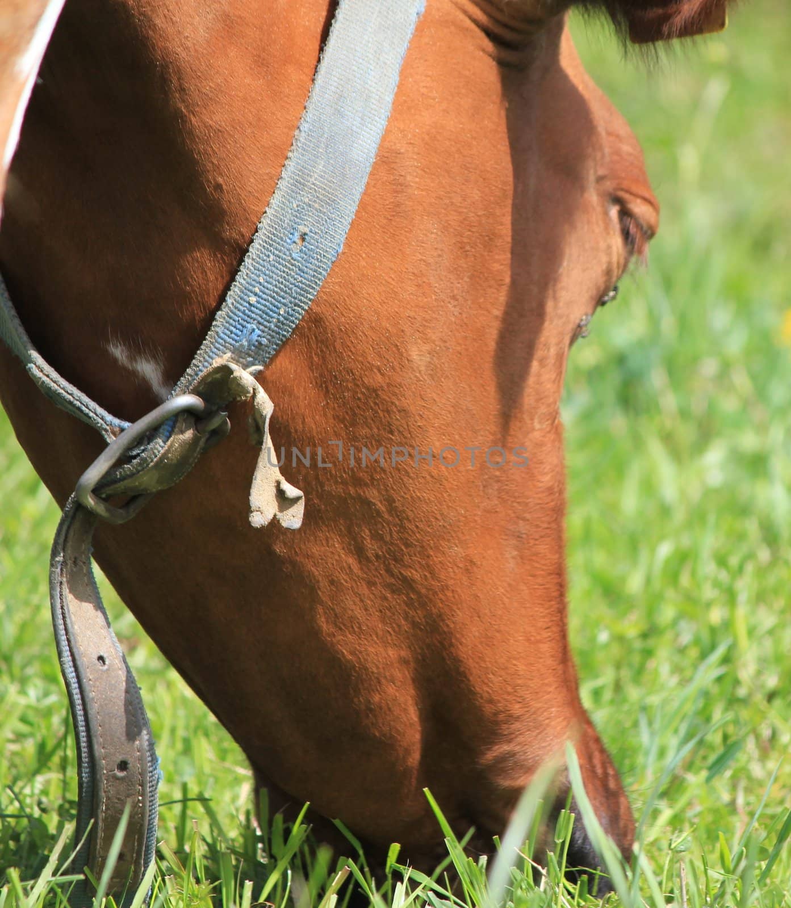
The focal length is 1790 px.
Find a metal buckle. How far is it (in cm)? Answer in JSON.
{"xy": [129, 443], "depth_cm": 72.3}
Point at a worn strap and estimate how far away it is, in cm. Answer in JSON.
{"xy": [100, 651], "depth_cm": 77.4}
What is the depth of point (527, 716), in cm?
81.4
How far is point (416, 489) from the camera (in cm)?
75.4
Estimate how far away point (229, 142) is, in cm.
70.4
